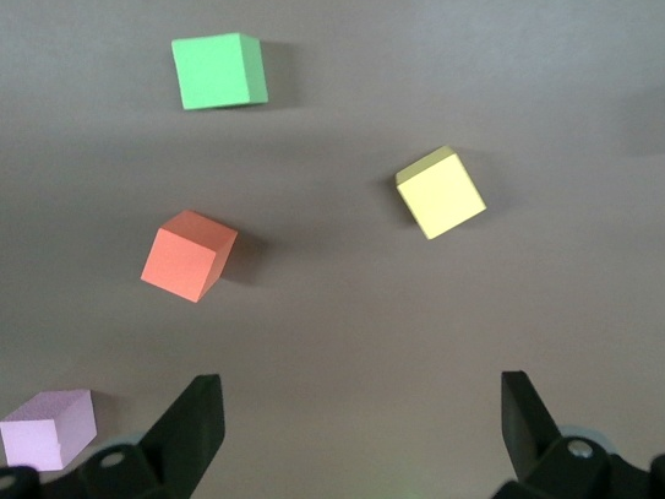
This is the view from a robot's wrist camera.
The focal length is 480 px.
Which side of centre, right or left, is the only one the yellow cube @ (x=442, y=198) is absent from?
left
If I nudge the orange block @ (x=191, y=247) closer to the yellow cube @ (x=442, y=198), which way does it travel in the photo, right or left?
right
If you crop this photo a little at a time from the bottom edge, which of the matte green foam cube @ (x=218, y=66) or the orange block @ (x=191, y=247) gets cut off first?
the orange block
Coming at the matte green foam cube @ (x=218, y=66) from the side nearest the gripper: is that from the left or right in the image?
right
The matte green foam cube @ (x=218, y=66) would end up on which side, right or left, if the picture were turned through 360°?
left
